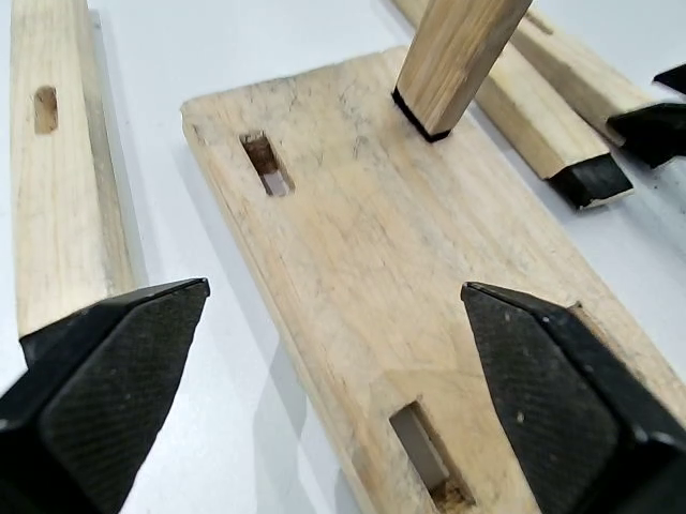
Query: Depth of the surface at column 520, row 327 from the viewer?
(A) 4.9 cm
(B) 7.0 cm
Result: (B) 7.0 cm
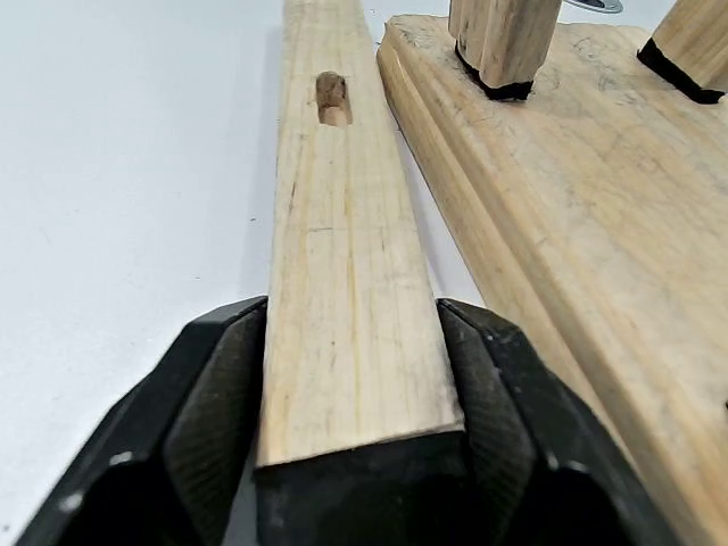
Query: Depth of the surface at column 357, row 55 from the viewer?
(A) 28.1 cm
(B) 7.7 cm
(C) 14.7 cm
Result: (C) 14.7 cm
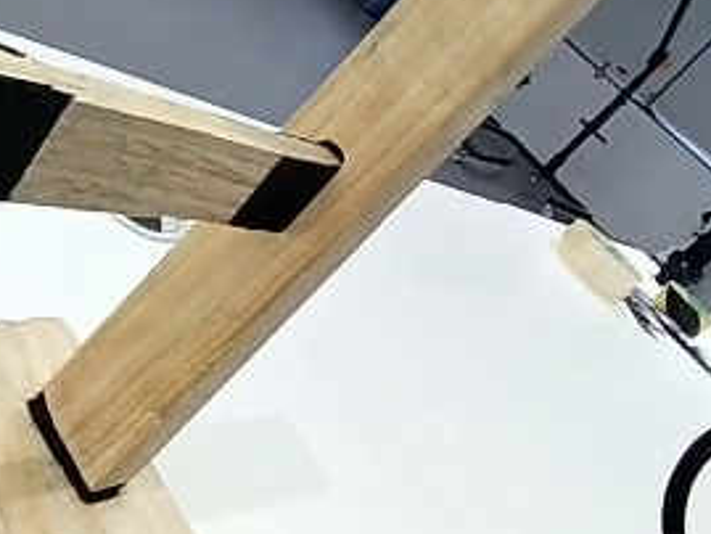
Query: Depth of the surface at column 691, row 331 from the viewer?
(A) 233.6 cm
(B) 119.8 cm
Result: (B) 119.8 cm
